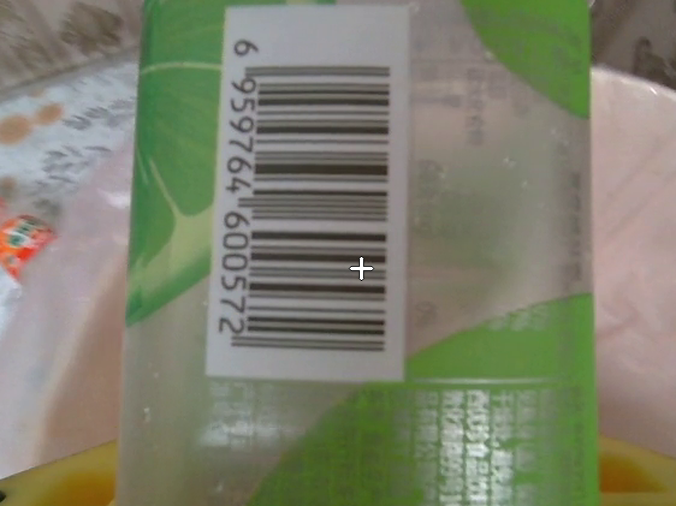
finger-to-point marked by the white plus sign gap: 2 inches
